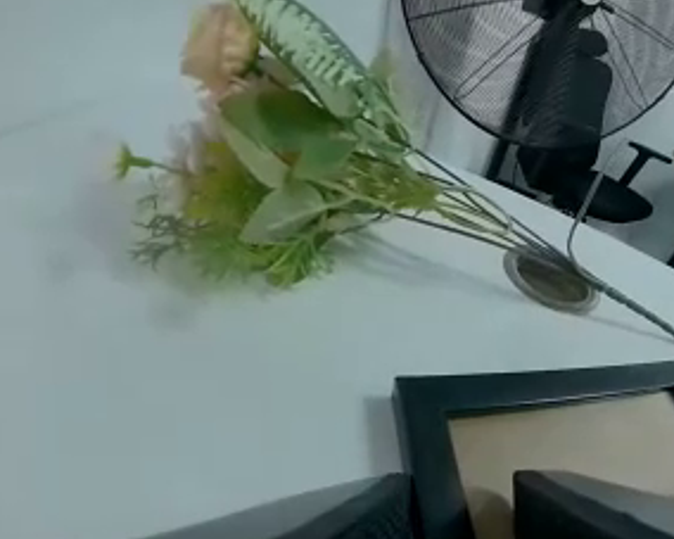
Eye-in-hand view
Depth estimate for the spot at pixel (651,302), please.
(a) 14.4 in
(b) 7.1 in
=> b
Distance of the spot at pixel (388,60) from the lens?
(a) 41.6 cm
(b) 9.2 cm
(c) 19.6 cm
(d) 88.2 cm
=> c
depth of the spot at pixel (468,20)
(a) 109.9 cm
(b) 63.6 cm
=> b
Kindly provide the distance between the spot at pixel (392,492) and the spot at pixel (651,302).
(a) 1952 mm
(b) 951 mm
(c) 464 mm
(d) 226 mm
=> d
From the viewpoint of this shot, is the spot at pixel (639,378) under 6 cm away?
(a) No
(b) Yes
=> a
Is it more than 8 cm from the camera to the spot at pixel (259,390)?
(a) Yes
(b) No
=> a
